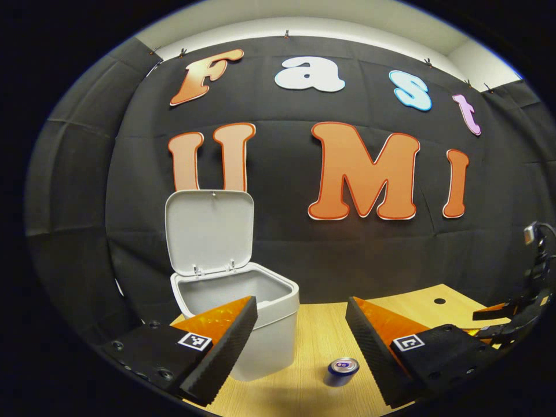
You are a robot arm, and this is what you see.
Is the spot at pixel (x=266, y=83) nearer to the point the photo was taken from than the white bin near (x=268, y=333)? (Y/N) N.
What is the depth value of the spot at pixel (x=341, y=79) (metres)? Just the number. 0.495
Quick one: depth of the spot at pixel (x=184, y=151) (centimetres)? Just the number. 56.8
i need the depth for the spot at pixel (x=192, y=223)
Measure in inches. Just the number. 15.1
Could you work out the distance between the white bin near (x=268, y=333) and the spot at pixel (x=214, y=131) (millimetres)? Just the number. 657
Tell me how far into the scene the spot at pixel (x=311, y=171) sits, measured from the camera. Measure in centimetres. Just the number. 54.1
